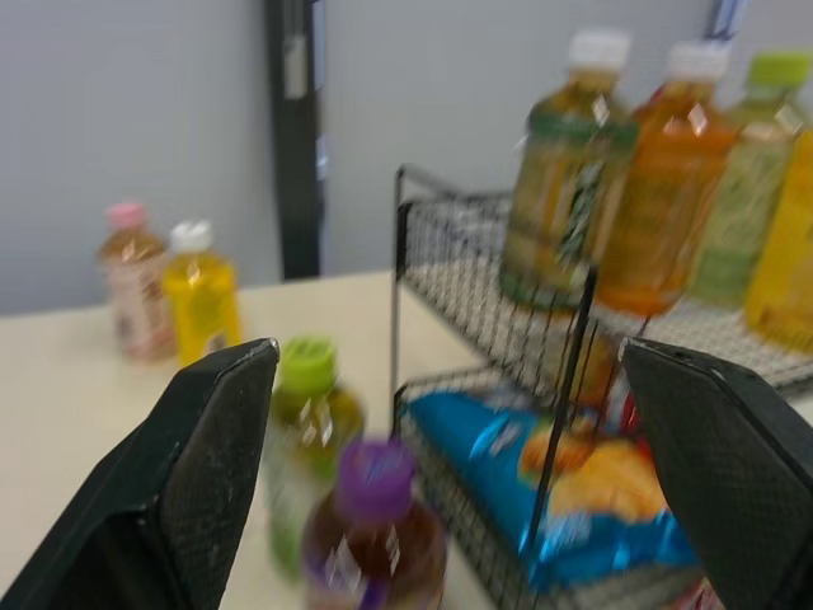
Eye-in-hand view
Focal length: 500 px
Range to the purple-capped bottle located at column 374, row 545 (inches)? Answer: 7.5 inches
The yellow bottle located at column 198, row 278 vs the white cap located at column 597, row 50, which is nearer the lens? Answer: the white cap
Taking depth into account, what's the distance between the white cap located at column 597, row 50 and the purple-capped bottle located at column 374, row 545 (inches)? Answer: 9.8 inches
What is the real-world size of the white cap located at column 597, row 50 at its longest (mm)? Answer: 28 millimetres
